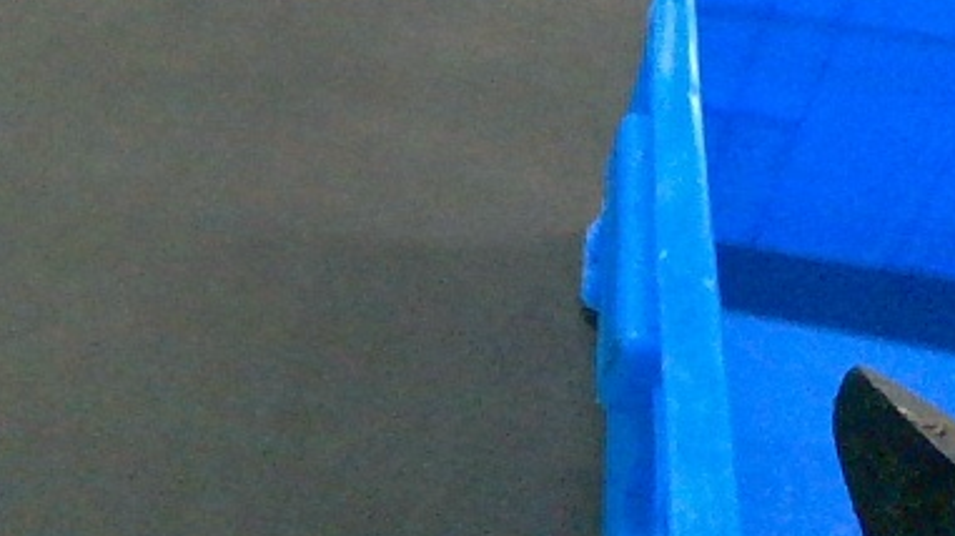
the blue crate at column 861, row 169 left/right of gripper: right
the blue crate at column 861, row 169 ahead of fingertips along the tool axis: 31.7 cm
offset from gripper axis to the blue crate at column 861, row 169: right by 23.0 cm, down by 15.4 cm
